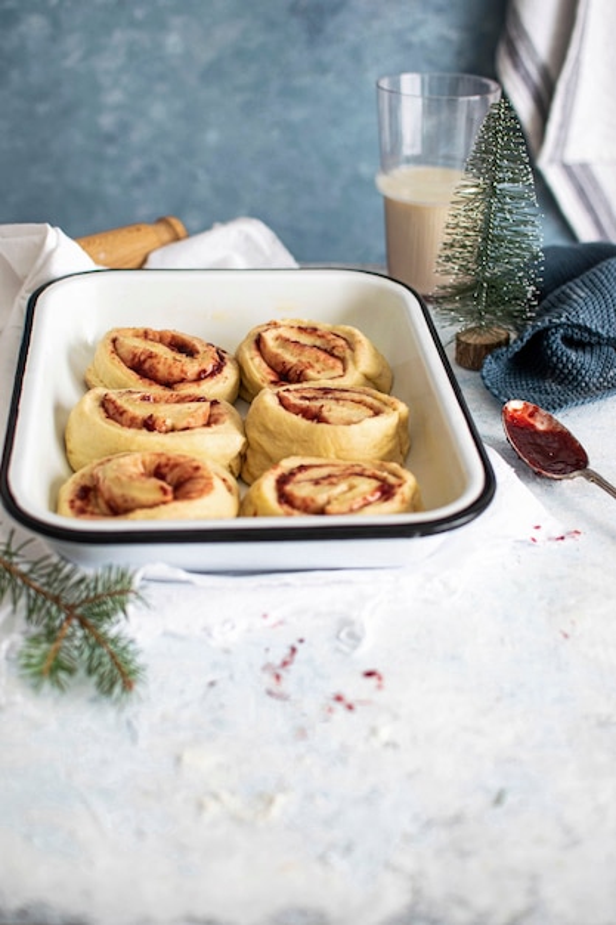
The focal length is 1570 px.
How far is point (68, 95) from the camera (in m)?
1.275
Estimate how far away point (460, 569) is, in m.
0.727
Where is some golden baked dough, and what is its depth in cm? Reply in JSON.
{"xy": [331, 489], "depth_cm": 72.0}
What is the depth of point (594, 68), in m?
1.187
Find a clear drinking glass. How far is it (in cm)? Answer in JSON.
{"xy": [424, 161], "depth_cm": 101.2}
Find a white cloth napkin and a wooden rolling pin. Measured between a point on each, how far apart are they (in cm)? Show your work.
White cloth napkin: at (225, 248), depth ≈ 101.6 cm
Wooden rolling pin: at (132, 243), depth ≈ 98.6 cm
Offset across the image ≈ 5.7 cm
Depth offset = 101.6 - 98.6 = 3.0 cm
Distance = sqrt(offset across the image^2 + depth offset^2) = sqrt(5.7^2 + 3.0^2) = 6.4 cm
